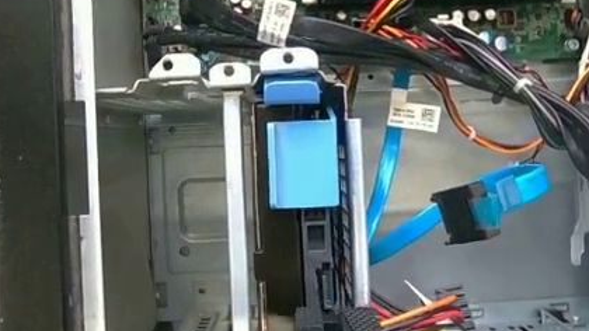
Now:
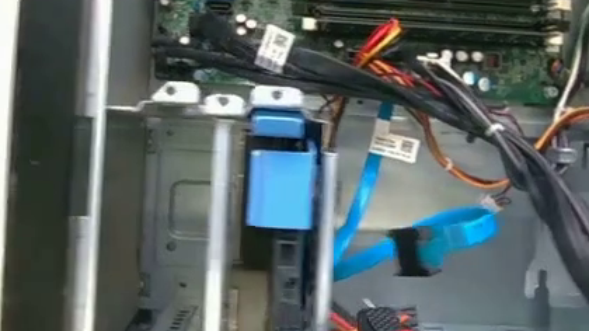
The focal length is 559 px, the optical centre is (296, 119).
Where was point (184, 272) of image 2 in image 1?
[202, 278]
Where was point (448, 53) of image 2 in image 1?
[459, 14]
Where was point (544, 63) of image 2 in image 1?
[561, 15]
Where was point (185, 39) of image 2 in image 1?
[178, 27]
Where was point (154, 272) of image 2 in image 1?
[170, 281]
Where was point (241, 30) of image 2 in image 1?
[237, 9]
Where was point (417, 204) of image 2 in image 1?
[443, 177]
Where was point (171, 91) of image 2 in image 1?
[168, 66]
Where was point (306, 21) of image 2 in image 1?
out of view
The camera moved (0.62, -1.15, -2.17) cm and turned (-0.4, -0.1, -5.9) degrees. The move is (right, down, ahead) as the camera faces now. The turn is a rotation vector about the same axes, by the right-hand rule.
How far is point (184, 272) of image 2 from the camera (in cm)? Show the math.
Same point in image 1: (202, 278)
Lens distortion: small
Without the rotation = (202, 278) rotated by (0.4, 0.1, 5.9) degrees = (188, 263)
Parallax in y = 263 - 272 = -9 px, too small to triangulate
Estimated depth ≈ 33.8 cm
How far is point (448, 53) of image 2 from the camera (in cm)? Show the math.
Same point in image 1: (459, 14)
Lens distortion: small
Without the rotation = (459, 14) rotated by (0.4, 0.1, 5.9) degrees = (470, 27)
Parallax in y = 27 - 53 = -26 px
Pixels from centre = 27 - 119 = -92 px
Depth = (focal length · move down - pixels from centre · move ahead) / parallax = (559 · (-1.15) - (-92) · (-2.17)) / (-26) = (-642.85 - 199.64) / (-26) = -842.49 / (-26) = 32.4 cm
